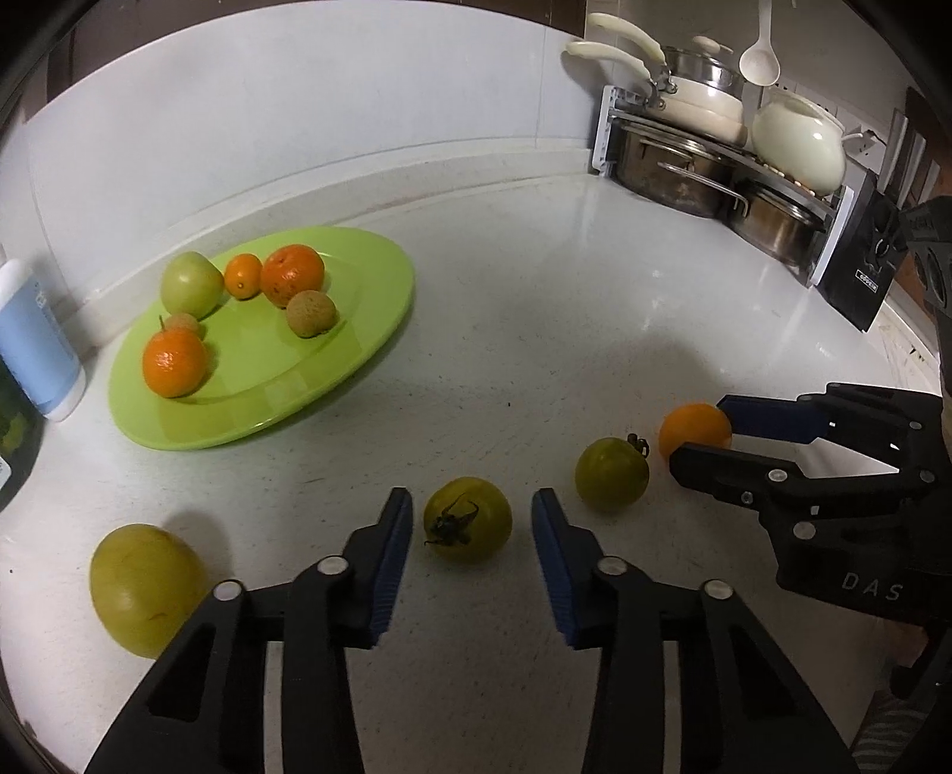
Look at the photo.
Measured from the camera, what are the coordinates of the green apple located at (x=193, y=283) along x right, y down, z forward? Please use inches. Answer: (-7.3, -3.2, 7.2)
